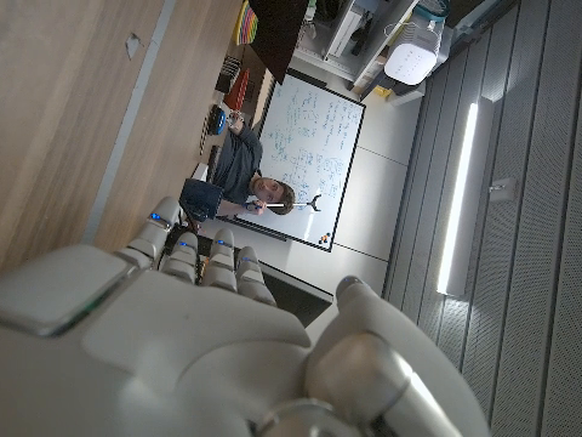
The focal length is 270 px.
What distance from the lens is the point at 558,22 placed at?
170.0 centimetres

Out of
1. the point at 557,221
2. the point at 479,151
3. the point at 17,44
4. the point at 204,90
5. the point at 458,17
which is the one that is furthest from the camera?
the point at 458,17

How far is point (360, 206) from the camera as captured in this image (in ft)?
8.309

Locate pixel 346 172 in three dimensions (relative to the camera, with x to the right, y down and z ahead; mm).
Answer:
(445, -341, 2242)

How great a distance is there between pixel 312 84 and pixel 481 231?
1570 millimetres

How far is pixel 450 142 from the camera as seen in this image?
2257 mm

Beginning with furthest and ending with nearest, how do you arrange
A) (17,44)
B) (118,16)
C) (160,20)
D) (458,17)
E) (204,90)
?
(458,17), (204,90), (160,20), (118,16), (17,44)

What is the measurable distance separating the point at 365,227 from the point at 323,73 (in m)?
1.323

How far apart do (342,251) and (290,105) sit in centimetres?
124.1

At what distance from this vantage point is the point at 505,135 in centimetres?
180.1

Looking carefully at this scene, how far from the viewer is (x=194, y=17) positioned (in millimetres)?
304

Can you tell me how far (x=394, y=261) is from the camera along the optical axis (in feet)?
8.111

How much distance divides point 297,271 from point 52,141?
223.7 cm

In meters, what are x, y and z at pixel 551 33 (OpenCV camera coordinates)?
(1.528, -1.006, 1.720)

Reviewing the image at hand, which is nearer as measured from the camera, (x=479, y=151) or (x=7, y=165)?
(x=7, y=165)

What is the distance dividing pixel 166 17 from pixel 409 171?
2.736m

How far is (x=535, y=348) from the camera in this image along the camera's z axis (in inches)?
51.10

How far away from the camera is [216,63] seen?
46.2 centimetres

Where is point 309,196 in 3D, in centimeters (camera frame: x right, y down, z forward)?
(14.3, -16.2, 215.1)

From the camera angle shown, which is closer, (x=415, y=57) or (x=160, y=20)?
(x=160, y=20)

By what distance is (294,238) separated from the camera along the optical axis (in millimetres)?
2080

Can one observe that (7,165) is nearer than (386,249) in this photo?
Yes

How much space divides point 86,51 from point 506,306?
6.183 ft
